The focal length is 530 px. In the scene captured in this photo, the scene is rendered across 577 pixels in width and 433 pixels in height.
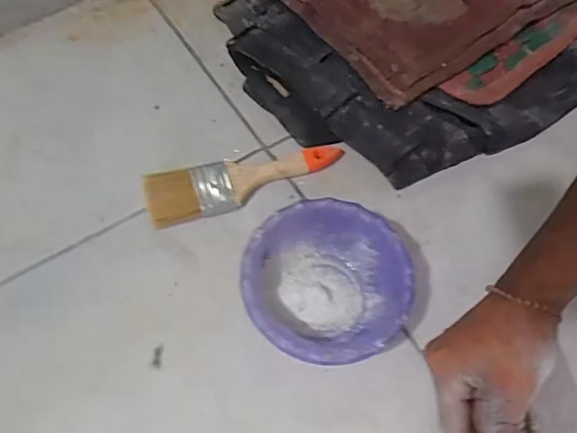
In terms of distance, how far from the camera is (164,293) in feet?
1.46

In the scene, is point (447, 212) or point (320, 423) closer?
point (320, 423)

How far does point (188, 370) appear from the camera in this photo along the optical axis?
421 mm

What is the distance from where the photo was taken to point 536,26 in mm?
582

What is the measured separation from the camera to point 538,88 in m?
0.55

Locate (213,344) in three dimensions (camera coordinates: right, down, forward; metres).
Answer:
(-0.061, 0.104, 0.429)

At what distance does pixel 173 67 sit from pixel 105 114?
0.289ft

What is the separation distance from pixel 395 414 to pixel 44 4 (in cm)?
53.8

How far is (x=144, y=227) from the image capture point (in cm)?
46.8

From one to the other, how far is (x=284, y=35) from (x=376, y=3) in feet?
0.36

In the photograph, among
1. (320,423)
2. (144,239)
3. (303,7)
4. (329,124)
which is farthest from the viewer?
(303,7)

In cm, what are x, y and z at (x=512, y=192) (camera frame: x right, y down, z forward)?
(20.8, -2.2, 49.2)

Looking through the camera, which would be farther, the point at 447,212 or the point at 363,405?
the point at 447,212

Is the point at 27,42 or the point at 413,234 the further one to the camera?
the point at 27,42

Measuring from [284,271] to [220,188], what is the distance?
0.10 metres

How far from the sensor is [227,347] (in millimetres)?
428

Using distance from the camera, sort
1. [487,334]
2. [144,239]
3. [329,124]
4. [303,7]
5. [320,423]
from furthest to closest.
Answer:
[303,7]
[329,124]
[144,239]
[320,423]
[487,334]

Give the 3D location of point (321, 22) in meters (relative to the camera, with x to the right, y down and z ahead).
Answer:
(0.034, -0.201, 0.548)

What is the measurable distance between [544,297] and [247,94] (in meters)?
0.35

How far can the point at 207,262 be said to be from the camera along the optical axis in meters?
0.45

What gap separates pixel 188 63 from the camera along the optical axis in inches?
22.12

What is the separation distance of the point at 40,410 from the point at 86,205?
0.584ft

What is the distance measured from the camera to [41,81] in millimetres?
533
